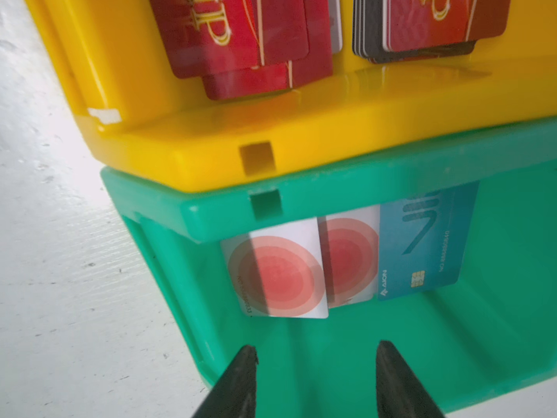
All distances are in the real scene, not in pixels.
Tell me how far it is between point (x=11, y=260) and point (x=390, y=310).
21.0 centimetres
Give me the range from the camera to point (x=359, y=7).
10.3 centimetres
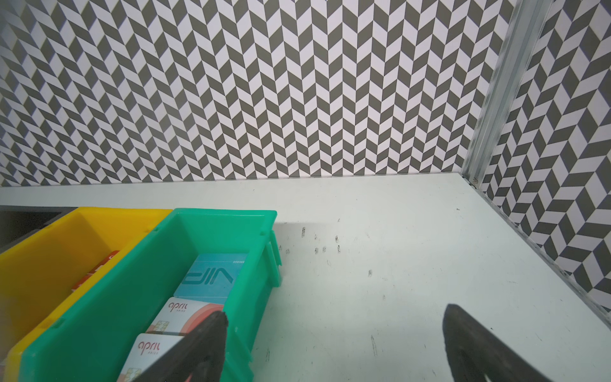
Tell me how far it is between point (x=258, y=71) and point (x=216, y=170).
22.1 centimetres
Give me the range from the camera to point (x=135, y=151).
47.9 centimetres
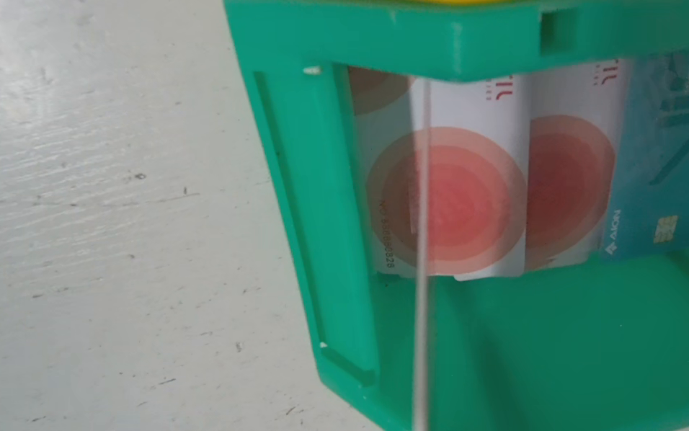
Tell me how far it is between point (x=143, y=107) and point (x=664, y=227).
19.5 centimetres
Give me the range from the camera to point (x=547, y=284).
18.2 centimetres
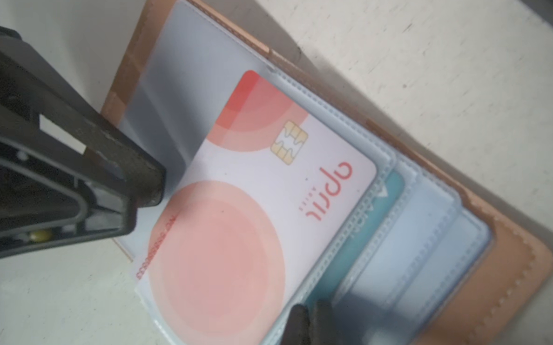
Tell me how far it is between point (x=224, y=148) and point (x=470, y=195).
7.6 centimetres
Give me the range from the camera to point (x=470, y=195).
8.4 centimetres
